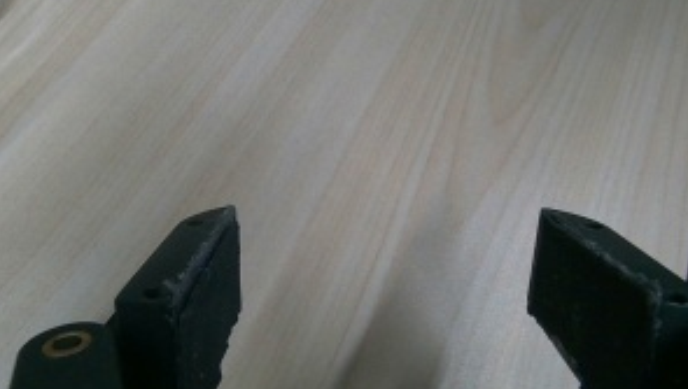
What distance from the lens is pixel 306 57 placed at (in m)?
0.16

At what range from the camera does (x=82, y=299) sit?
123 mm

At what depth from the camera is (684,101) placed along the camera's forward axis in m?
0.18

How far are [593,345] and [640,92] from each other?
0.13 metres

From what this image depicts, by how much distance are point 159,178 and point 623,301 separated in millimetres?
114

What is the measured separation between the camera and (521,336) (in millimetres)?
134

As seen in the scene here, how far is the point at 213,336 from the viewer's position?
0.08 metres

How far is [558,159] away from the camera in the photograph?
0.16m

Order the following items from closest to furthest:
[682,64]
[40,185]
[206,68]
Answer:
1. [40,185]
2. [206,68]
3. [682,64]

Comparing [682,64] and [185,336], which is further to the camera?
[682,64]

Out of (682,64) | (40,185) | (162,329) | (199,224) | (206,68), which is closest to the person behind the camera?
(162,329)

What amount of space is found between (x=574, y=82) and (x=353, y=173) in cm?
8.6

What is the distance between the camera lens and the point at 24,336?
4.63 inches

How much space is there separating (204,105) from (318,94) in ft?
0.11

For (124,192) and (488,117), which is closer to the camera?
(124,192)

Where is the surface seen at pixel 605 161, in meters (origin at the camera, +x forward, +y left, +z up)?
(0.161, -0.083, 0.010)

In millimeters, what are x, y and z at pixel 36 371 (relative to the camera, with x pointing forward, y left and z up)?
(60, 37, -21)

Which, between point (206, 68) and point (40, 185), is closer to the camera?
point (40, 185)

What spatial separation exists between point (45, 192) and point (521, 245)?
0.429ft

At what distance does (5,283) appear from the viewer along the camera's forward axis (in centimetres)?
12.2

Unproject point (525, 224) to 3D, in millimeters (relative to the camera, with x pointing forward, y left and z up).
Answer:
(148, -53, -9)

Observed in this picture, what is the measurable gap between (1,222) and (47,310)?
2.7 cm

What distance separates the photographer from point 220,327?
8.5 cm
